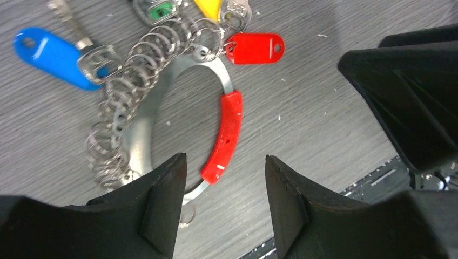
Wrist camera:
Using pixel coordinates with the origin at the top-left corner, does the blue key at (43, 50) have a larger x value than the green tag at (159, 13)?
No.
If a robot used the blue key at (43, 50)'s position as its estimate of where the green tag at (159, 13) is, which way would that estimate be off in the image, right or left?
Left.
